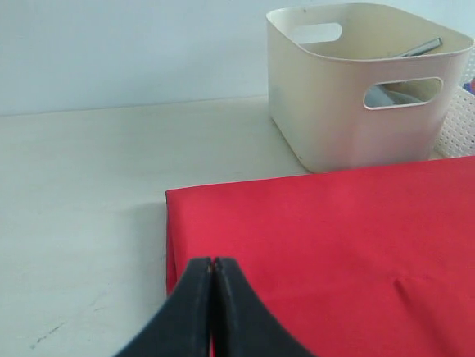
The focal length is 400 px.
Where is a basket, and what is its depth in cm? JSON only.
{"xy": [321, 81], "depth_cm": 40.8}
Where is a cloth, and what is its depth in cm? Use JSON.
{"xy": [357, 258], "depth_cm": 35.5}
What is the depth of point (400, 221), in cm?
38.7
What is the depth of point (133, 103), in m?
0.667
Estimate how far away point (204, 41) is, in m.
0.621
